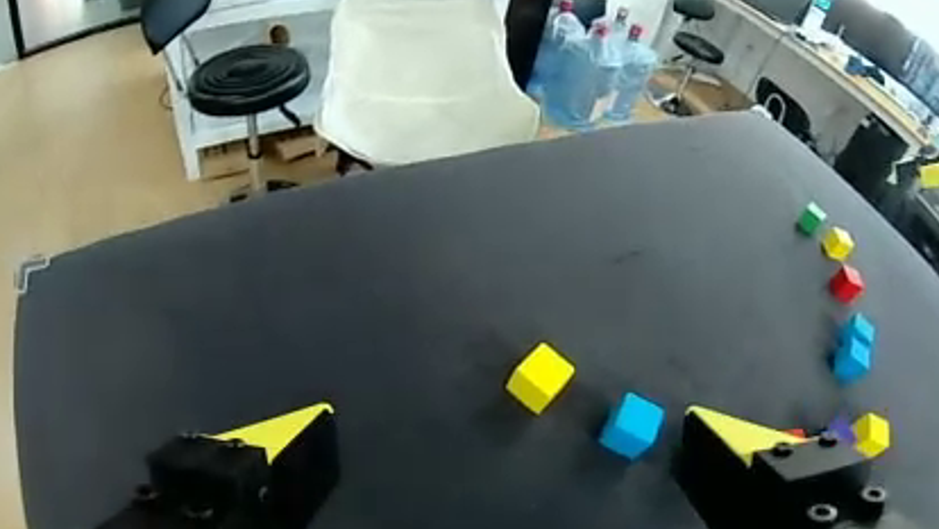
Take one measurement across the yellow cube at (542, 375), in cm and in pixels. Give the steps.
Physical size ≈ 4.4 cm
Edges: (517, 401), (562, 356)
Size in pixels = √((562 - 517)² + (401 - 356)²) = 64 px
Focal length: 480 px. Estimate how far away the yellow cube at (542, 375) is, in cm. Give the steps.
Distance = focal length · physical size / size in pixels = 480 · 4.4 / 64 = 33.0 cm
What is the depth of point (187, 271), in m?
0.314
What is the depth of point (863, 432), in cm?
32.8
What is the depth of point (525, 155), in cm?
52.7
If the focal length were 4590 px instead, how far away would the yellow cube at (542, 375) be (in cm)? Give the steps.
Distance = focal length · physical size / size in pixels = 4590 · 4.4 / 64 = 315.6 cm
